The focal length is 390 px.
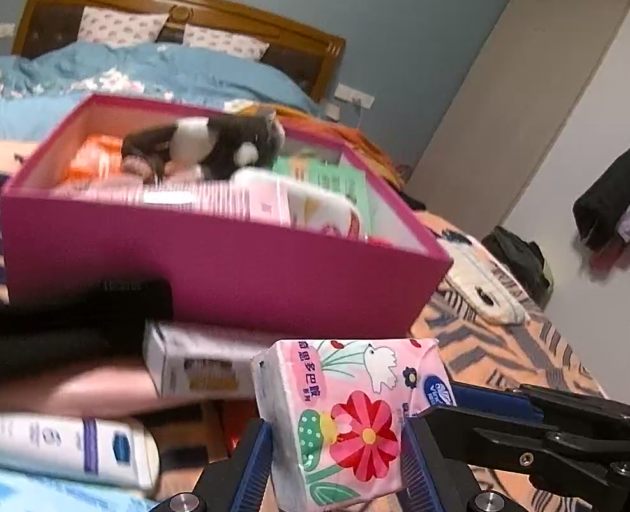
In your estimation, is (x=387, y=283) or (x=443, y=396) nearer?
(x=443, y=396)

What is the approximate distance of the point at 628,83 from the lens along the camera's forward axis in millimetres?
1291

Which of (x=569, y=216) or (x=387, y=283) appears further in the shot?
(x=569, y=216)

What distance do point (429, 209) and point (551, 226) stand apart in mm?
904

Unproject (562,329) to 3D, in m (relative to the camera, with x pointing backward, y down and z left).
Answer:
(-1.462, 0.282, -1.084)

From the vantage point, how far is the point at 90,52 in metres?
1.324

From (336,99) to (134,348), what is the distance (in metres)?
2.276

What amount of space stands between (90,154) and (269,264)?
195 millimetres

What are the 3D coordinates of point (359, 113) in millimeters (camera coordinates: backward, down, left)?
(-2319, -890, -256)

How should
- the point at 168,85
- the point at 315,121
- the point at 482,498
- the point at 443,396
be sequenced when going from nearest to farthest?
1. the point at 482,498
2. the point at 443,396
3. the point at 315,121
4. the point at 168,85

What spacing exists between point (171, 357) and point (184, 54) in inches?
64.07

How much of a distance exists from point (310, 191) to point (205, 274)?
4.35 inches

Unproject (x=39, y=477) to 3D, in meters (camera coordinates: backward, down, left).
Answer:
(-0.124, 0.091, 0.128)

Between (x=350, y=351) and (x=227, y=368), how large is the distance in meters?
0.088

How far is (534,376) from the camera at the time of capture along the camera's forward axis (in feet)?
1.290

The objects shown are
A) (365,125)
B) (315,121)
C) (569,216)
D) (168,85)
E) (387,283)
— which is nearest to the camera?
(387,283)

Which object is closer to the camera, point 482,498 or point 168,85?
point 482,498

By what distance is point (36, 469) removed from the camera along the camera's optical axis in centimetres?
12.5

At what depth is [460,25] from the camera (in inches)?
81.57

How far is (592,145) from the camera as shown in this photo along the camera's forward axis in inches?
57.30

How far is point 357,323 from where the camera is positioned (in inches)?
10.87

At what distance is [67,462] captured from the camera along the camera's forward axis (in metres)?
0.135

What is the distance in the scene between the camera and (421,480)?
0.079 metres
